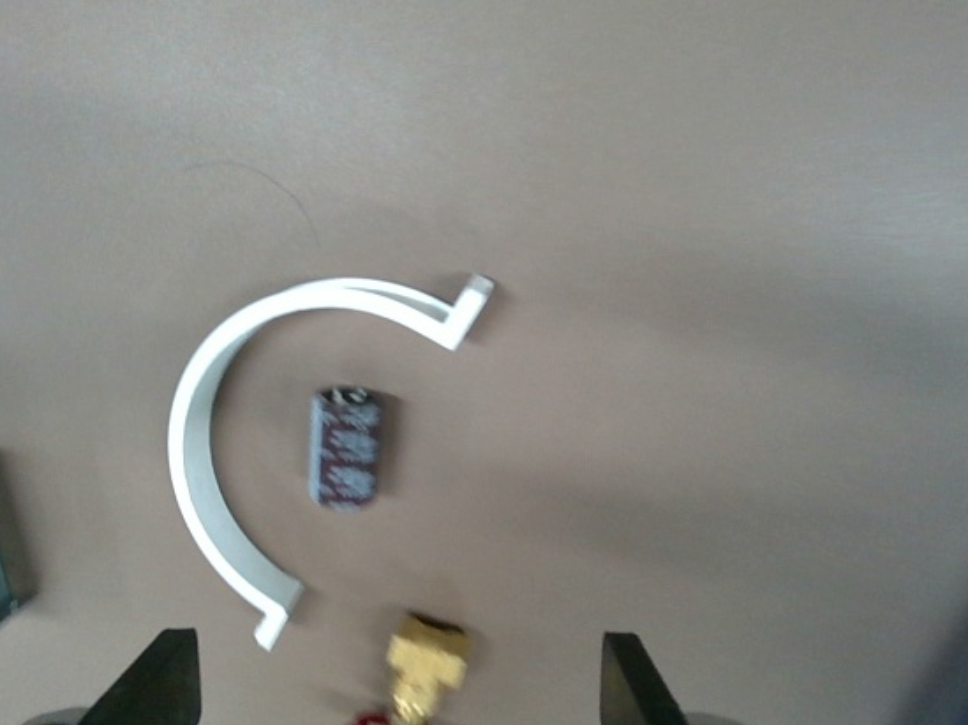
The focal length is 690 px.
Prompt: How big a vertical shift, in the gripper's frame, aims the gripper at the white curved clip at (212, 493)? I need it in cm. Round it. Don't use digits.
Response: Up by one centimetre

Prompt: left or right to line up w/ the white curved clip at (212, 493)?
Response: Left

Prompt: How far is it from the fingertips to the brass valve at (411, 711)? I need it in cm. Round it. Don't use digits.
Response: Seventeen centimetres

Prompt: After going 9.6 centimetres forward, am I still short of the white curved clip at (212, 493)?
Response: Yes

